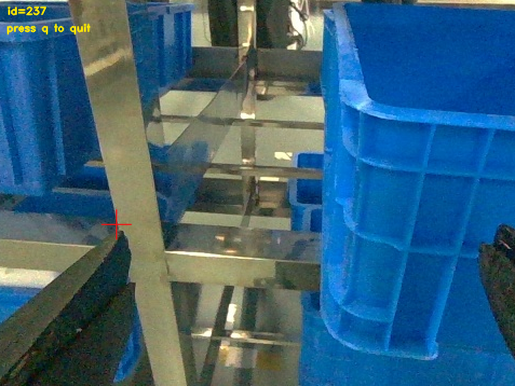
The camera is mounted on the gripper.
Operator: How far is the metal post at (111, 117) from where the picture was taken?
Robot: 32.0 centimeters
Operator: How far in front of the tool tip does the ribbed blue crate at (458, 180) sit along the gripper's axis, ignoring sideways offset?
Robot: 10.3 centimeters
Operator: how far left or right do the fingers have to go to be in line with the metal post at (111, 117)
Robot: left 12.7 centimeters
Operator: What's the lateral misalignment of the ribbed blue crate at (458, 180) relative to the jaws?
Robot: right 8.4 centimeters
